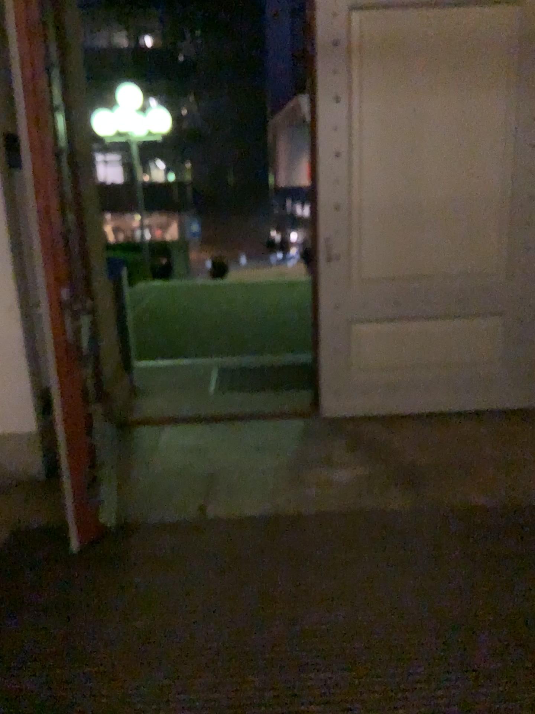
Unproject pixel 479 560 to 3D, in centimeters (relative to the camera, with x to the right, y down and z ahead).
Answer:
(87, 86, 247)

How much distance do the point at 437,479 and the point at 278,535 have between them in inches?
37.7

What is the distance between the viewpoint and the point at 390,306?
3885mm

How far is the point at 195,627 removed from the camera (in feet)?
7.11

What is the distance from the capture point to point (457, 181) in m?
3.69

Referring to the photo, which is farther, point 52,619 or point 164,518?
point 164,518

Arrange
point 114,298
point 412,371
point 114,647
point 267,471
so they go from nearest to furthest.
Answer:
point 114,647 → point 267,471 → point 412,371 → point 114,298

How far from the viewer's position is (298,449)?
3.62 m

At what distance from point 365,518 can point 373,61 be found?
8.44 feet

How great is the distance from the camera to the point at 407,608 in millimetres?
2230

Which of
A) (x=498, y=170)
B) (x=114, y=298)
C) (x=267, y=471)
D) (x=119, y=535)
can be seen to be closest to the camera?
(x=119, y=535)

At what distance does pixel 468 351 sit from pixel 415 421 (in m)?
0.58

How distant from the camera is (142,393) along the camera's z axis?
183 inches

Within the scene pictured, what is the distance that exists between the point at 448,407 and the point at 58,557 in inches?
103

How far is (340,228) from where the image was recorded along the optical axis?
3752 millimetres

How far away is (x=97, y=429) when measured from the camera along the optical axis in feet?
12.4

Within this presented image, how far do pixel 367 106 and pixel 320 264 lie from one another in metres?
0.98

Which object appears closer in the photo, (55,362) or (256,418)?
(55,362)

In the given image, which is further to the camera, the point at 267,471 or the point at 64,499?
the point at 267,471

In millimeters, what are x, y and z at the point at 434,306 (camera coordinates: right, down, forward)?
(1083, -272, 3889)

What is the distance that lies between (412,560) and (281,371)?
2540 mm

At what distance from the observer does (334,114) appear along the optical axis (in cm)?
359

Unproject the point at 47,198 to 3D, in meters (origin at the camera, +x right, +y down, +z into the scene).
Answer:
(-0.84, -0.58, 2.32)
